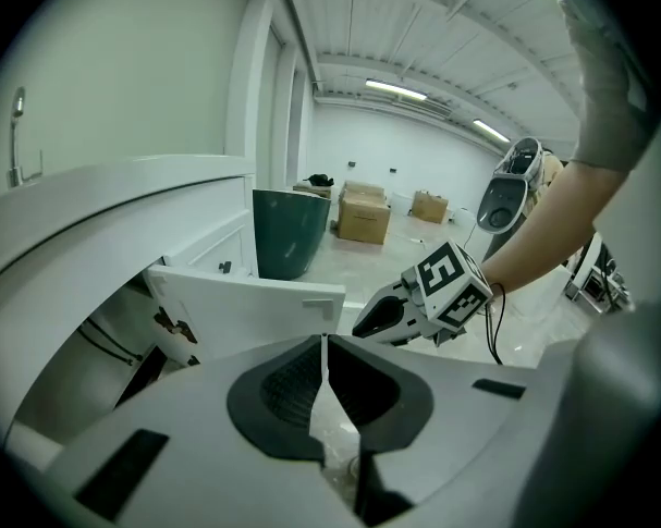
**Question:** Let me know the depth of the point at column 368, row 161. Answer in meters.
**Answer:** 3.80

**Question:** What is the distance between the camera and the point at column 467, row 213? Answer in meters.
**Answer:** 3.61

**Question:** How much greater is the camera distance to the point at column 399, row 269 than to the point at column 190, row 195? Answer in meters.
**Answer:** 1.36

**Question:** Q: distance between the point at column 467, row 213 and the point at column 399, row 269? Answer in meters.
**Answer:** 3.89

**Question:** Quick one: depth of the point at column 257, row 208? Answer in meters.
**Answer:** 0.65

